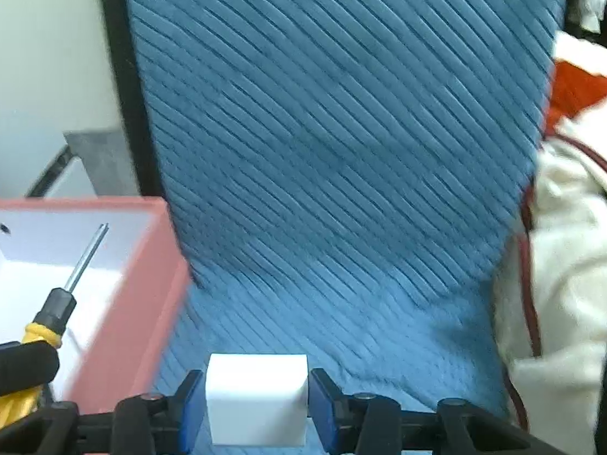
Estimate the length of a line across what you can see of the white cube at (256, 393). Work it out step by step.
True size ≈ 3.5 cm
Edges: (256, 447), (257, 354)
Apparent size = √((257 - 256)² + (447 - 354)²) = 93 px
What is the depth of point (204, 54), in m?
0.307
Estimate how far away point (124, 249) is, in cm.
46.8
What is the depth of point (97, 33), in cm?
32.8
